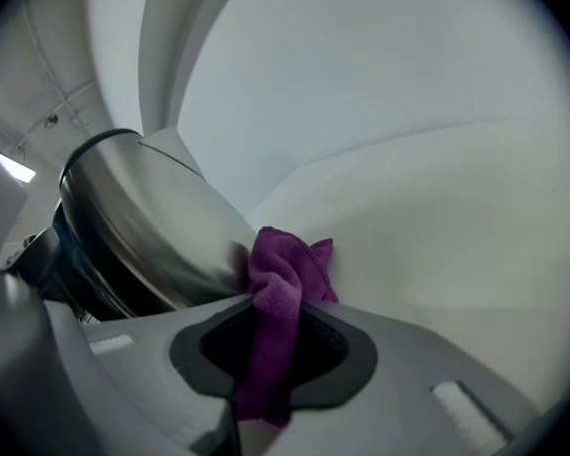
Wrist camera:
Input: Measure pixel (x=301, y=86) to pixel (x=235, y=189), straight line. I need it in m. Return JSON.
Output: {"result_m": 0.647}
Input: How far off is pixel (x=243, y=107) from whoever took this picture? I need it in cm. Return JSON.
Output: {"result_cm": 37.8}
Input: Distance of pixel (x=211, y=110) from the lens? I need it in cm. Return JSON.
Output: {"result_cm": 43.6}
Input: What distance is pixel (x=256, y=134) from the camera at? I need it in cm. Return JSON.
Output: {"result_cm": 44.7}
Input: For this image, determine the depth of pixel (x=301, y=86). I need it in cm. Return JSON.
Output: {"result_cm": 26.6}
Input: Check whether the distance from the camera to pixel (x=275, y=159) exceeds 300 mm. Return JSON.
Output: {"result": true}
